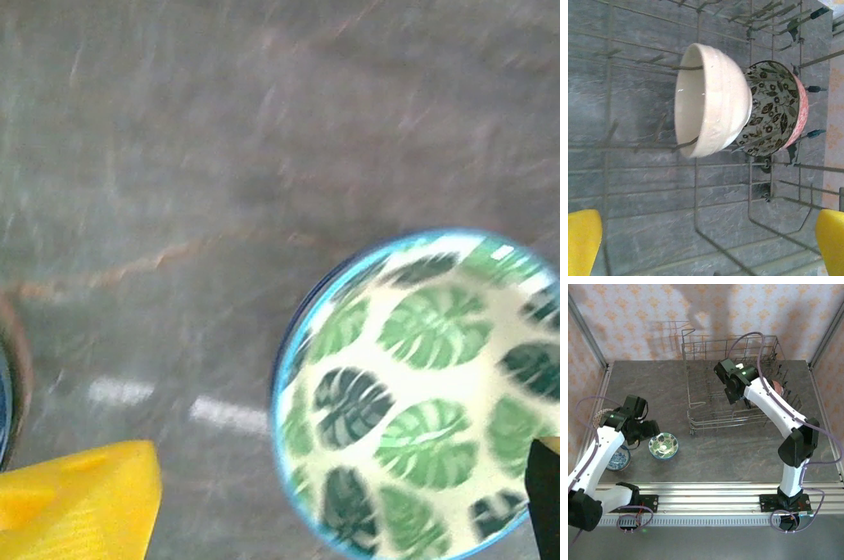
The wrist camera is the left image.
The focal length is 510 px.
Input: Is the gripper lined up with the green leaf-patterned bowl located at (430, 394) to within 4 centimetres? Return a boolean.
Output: False
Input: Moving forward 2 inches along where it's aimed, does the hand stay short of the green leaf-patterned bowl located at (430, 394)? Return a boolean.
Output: True
